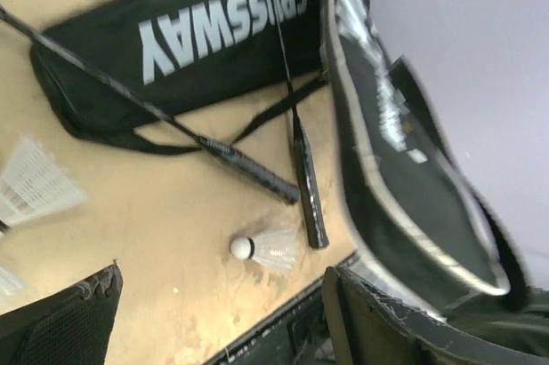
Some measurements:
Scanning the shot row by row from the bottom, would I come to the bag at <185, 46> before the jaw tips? no
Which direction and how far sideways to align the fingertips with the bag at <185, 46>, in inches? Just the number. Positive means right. -2.4
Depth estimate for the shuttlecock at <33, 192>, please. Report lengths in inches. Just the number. 11.7
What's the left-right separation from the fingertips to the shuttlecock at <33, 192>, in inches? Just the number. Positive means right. -6.4
